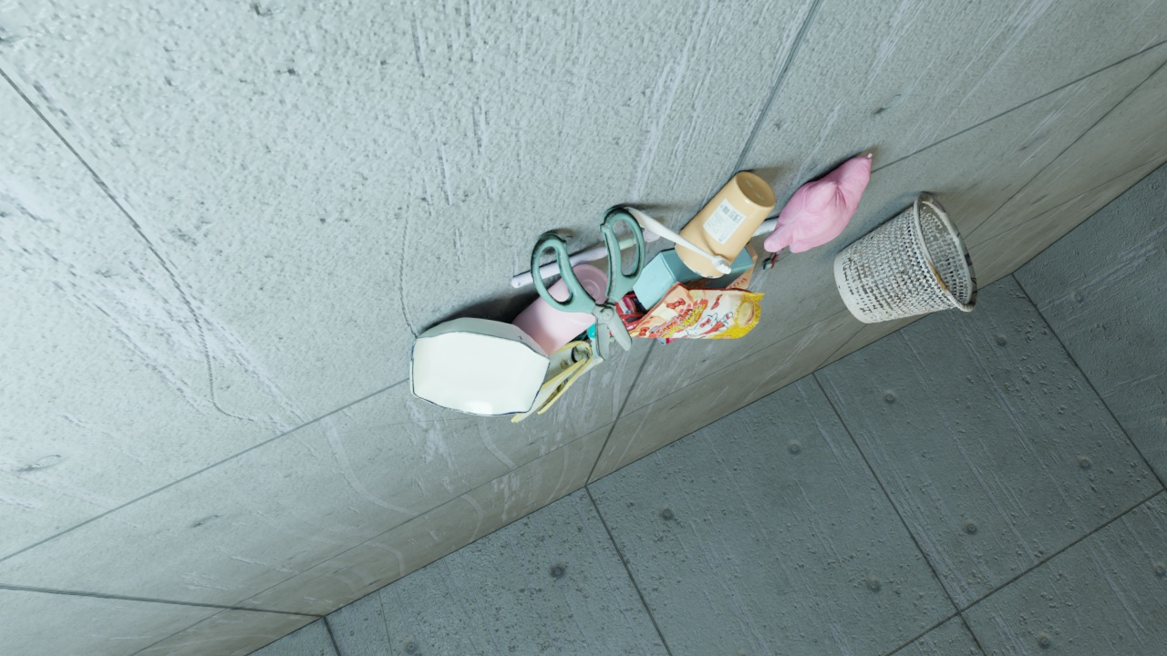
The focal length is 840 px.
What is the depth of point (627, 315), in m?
1.171
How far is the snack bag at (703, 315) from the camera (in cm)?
115.9
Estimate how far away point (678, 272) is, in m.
1.144
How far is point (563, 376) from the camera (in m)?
1.234
